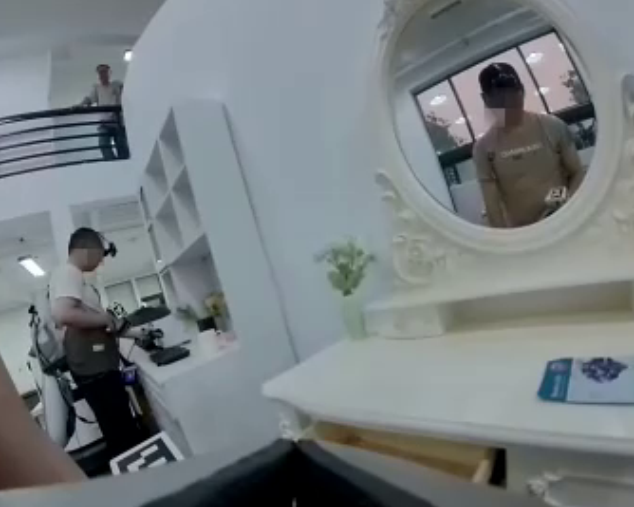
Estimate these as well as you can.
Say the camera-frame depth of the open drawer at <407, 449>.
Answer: Approximately 16.8 in
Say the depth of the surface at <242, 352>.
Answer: Approximately 44.6 in
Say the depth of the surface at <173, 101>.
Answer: Approximately 46.7 in
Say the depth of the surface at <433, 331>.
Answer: Approximately 24.4 in
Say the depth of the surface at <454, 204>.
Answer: Approximately 27.0 in
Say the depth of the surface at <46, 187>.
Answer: Approximately 90.0 in
